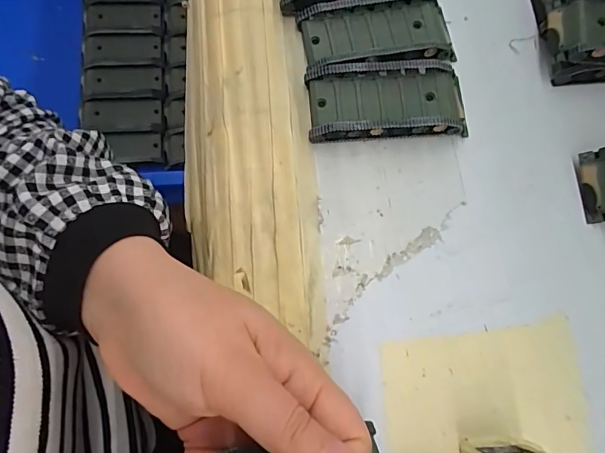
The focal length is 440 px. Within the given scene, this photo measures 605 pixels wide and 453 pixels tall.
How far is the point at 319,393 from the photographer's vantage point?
0.588ft

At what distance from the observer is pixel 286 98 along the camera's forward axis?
0.910ft

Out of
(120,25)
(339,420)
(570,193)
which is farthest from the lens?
(120,25)

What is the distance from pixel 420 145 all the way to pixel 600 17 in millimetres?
132

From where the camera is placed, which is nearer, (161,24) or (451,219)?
(451,219)

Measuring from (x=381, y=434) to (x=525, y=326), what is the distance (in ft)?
0.326

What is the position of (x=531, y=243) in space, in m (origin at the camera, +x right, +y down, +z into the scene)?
(0.134, 0.010, 0.260)

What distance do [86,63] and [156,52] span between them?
8.2 cm

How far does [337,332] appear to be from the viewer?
0.243 metres

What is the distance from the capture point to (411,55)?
0.270 meters

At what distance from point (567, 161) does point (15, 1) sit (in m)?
0.710

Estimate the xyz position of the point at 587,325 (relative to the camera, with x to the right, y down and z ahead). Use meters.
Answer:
(0.160, 0.055, 0.248)

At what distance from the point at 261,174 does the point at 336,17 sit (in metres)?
0.116

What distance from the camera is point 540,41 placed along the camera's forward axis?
0.296 meters

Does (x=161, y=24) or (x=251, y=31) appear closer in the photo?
(x=251, y=31)

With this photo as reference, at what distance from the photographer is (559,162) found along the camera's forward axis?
0.273m

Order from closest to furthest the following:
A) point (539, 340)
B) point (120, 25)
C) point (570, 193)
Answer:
1. point (539, 340)
2. point (570, 193)
3. point (120, 25)

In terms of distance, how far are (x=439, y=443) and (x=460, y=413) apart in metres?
0.019

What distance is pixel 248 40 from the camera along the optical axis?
0.922ft

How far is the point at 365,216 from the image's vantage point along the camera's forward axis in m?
0.261

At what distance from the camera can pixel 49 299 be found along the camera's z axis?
212 mm

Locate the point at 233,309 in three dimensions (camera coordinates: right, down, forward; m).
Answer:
(-0.027, 0.033, 0.176)
